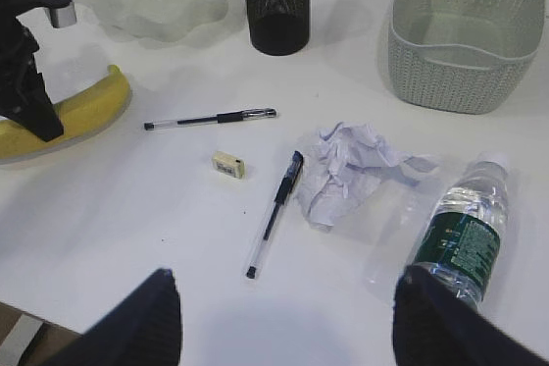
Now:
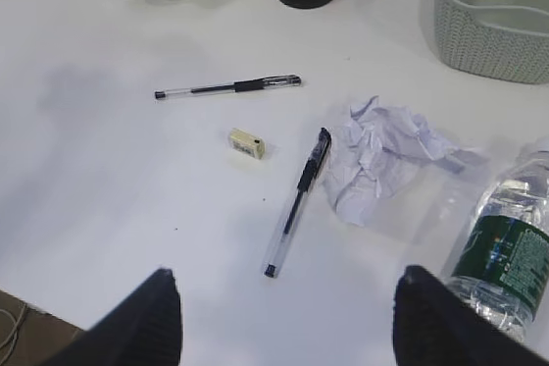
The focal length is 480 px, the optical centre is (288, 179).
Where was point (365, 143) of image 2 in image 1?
[332, 154]
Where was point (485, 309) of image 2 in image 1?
hidden
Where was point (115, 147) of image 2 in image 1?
[107, 171]
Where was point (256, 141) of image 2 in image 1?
[237, 161]
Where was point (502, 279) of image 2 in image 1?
[452, 260]
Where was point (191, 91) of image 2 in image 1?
[177, 122]
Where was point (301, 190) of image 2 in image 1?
[278, 203]
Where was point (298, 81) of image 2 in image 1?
[273, 113]
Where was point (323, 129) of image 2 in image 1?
[296, 152]
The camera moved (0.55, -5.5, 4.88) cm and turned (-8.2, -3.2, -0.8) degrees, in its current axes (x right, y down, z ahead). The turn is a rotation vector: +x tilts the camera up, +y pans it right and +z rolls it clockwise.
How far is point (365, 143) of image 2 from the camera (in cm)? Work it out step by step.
Match in image 1: (332, 154)
Lens distortion: small
Corrected for the turn = (332, 154) rotated by (8.2, 3.2, 0.8) degrees = (361, 85)
Parallax in y = 85 - 143 = -58 px
Pixels from centre = 85 - 179 = -94 px
Depth = (focal length * move down - pixels from centre * move ahead) / parallax = (480 * (-5.5) - (-94) * 4.88) / (-58) = (-2640 - (-458.72)) / (-58) = -2181.28 / (-58) = 37.6 cm
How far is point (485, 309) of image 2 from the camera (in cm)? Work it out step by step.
Match in image 1: hidden, so can't triangulate
Estimated depth ≈ 32.3 cm
